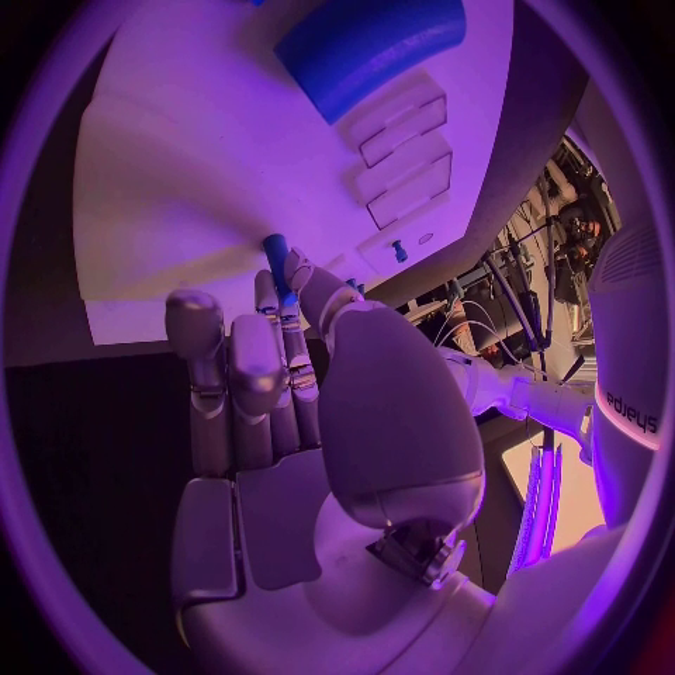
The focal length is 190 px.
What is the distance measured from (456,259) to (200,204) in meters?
0.522

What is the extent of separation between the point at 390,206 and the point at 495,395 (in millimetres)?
419

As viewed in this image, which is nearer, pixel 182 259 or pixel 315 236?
pixel 182 259

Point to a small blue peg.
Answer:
(280, 260)

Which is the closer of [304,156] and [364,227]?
[304,156]

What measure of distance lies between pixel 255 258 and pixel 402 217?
14.4cm

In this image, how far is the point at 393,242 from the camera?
0.673ft

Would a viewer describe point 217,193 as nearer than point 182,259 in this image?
Yes

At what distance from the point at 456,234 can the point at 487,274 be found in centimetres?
127.0

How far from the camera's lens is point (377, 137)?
77 millimetres

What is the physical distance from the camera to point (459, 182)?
0.458 ft

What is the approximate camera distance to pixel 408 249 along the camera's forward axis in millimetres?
239

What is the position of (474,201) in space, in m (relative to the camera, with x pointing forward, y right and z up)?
(0.180, 0.184, 0.141)

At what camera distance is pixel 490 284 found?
1140 mm

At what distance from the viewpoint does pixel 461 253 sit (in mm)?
380

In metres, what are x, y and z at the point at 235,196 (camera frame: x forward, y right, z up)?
(0.090, -0.057, 0.066)

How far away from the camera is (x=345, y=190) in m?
0.122

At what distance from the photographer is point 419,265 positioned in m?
0.344
